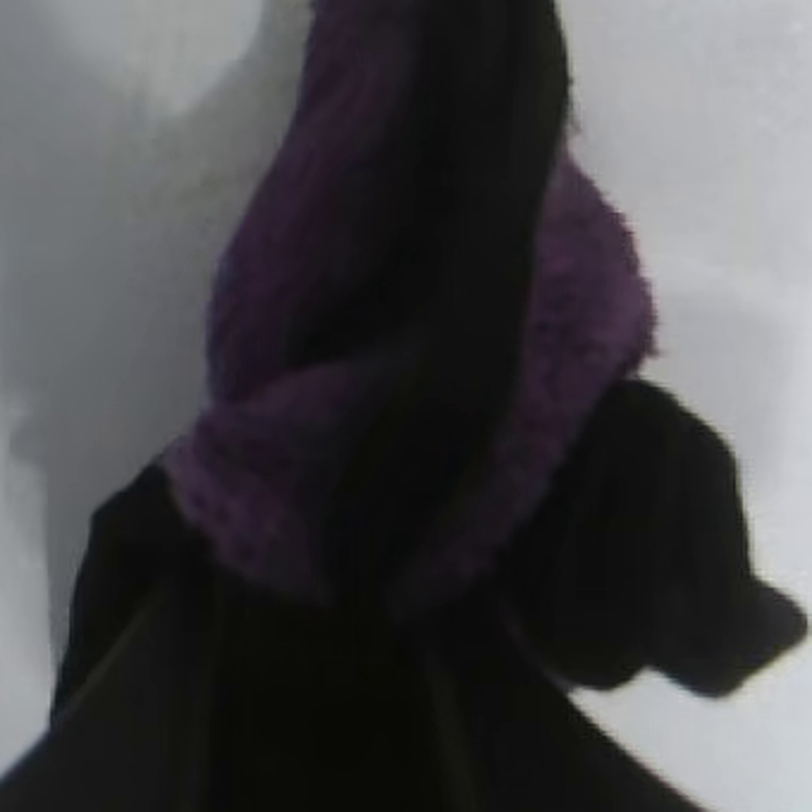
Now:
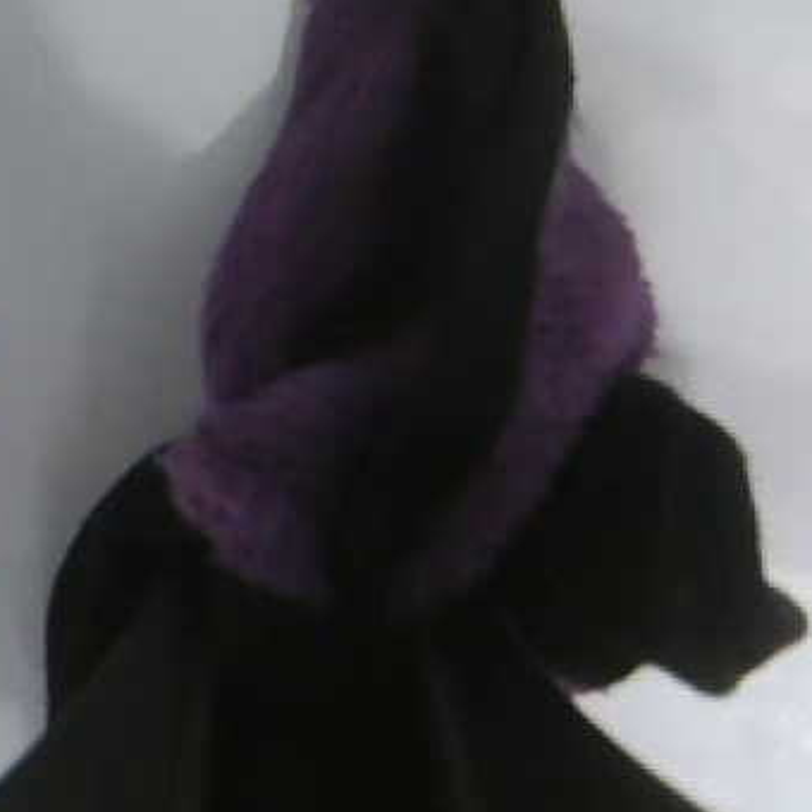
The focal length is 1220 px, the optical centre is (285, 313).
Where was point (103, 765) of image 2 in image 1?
on the gripper
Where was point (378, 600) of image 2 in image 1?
on the gripper
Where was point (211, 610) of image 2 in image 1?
on the gripper
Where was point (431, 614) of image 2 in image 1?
on the gripper
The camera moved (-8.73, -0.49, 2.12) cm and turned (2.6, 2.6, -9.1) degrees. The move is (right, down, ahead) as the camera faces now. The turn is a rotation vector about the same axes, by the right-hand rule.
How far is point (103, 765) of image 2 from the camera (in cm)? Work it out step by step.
Same point in image 1: it moves with the camera, so can't triangulate
Estimated depth ≈ 7.9 cm
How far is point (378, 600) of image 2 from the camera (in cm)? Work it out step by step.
Same point in image 1: it moves with the camera, so can't triangulate
Estimated depth ≈ 10.0 cm
